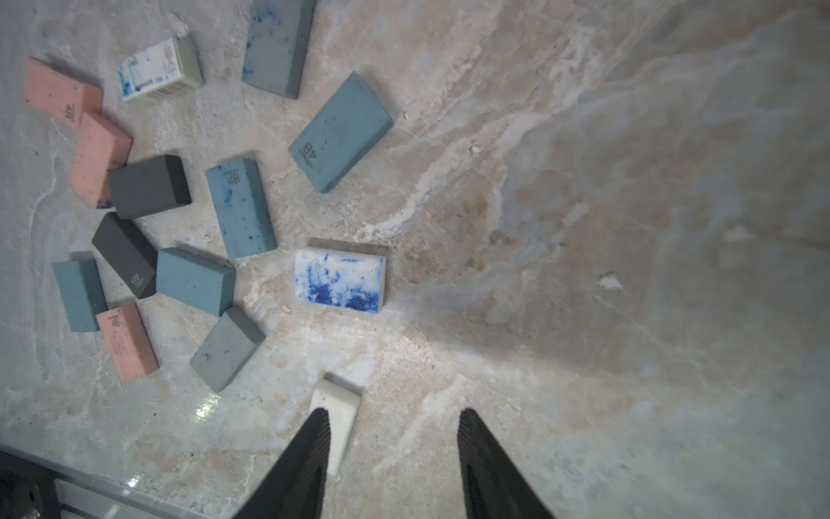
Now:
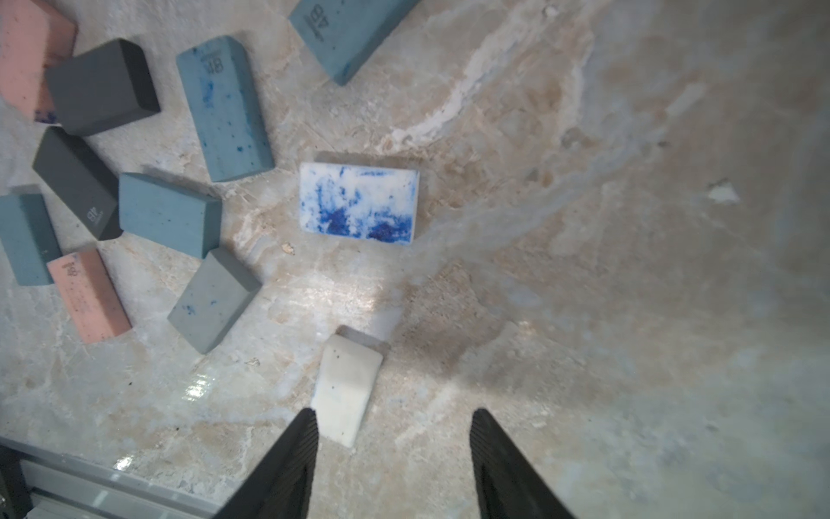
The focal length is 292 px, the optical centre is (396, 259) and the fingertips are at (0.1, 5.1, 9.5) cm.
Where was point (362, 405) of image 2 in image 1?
[344, 438]
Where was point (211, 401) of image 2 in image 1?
[221, 431]
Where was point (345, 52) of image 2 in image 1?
[328, 174]
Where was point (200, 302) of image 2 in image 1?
[216, 351]
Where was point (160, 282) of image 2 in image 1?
[184, 331]
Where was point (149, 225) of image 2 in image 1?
[179, 289]
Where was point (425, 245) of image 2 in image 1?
[391, 311]
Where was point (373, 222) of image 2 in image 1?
[349, 296]
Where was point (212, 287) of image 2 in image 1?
[226, 339]
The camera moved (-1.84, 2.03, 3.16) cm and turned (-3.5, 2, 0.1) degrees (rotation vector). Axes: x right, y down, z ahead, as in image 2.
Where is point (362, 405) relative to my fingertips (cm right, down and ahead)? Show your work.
In image 1: (344, 438)
Lens distortion: small
Corrected for the turn = (344, 438) rotated by (3.5, -2, -0.1) degrees = (336, 415)
Disparity in x = 336 − 362 = -26 px
Pixels from centre = 336 − 396 = -60 px
Depth = (focal length × move right − pixels from centre × move ahead) ÷ disparity = (292 × (-1.84) − (-60) × 3.16) ÷ (-26) = (-537.28 − (-189.6)) ÷ (-26) = -347.68 ÷ (-26) = 13.4 cm
Right of the camera ≈ -1.5 cm
Down from the camera ≈ 6.2 cm
From the fingertips = (right, down, depth) − fingertips = (-1.5, 6.2, 13.4) − (0.1, 5.1, 9.5) = (-1.6, 1.1, 3.9) cm
Between the fingers? no
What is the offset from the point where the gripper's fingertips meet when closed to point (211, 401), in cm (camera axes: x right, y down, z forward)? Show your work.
In image 1: (221, 431)
Lens distortion: small, but non-square pixels can throw off triangulation
Depth ≈ 15.8 cm
Right of the camera ≈ -10.0 cm
Down from the camera ≈ 7.2 cm
From the fingertips = (right, down, depth) − fingertips = (-10.0, 7.2, 15.8) − (0.1, 5.1, 9.5) = (-10.1, 2.1, 6.3) cm
Between the fingers? no
